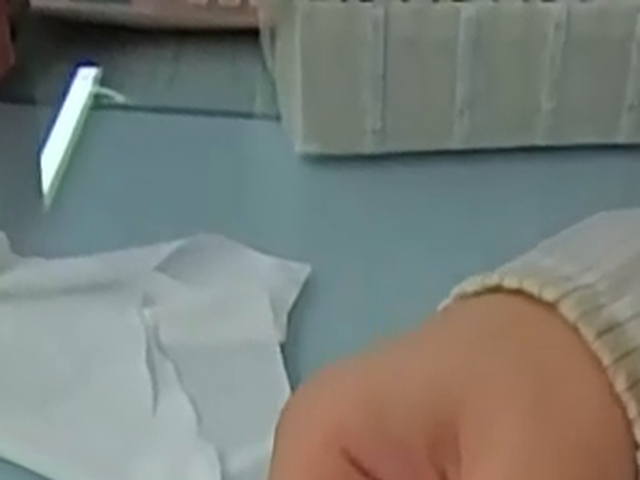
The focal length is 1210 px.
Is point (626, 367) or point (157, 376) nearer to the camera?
point (626, 367)

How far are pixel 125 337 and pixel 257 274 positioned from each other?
0.053 m

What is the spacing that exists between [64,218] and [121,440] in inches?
9.06

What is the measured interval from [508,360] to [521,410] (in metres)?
0.010

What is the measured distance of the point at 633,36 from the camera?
1.584 ft

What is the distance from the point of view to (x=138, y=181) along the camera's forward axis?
1.792 feet

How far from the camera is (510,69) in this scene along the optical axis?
1.585 feet

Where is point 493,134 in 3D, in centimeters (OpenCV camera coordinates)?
(7.2, -4.4, 50.1)

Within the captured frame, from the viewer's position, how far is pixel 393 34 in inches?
18.56

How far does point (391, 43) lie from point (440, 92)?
0.096 ft

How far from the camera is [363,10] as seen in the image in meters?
0.467

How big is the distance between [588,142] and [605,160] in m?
0.014

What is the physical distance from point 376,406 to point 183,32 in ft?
1.256

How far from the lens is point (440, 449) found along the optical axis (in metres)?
0.225

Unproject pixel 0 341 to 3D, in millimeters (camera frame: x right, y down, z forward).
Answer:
(-102, 32, 388)

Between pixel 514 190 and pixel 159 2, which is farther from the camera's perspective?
pixel 159 2

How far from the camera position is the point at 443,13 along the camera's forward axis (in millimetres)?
471

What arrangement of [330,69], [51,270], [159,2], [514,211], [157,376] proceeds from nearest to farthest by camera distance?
[157,376] → [51,270] → [330,69] → [514,211] → [159,2]

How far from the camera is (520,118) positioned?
0.496 meters

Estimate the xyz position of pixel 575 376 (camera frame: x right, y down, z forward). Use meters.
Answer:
(0.047, 0.025, 0.220)

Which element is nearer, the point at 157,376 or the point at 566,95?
the point at 157,376

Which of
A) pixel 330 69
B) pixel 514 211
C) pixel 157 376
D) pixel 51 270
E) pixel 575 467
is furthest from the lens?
pixel 514 211

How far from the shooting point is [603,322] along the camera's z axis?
0.728 ft
